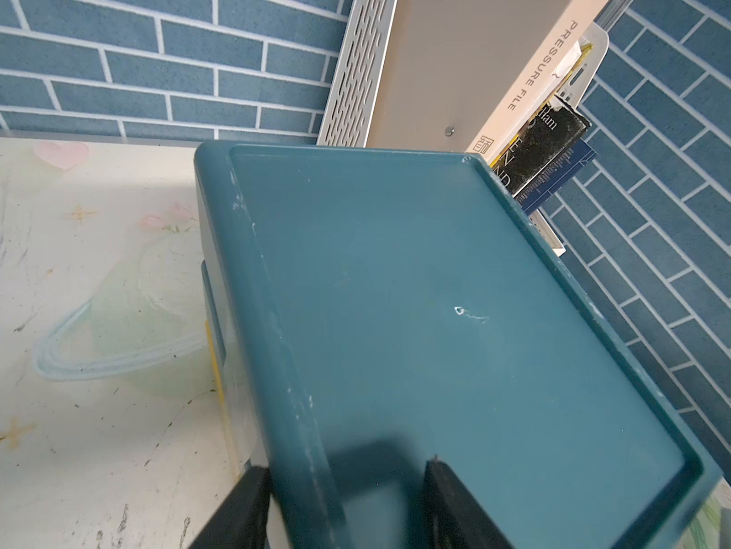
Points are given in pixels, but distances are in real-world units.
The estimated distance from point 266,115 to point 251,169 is 42.1 centimeters.
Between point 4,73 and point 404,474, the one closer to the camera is point 404,474.
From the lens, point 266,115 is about 49.4 centimeters away.
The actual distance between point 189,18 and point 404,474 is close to 49.3 centimeters.
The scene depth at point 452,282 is 14.7 centimeters.
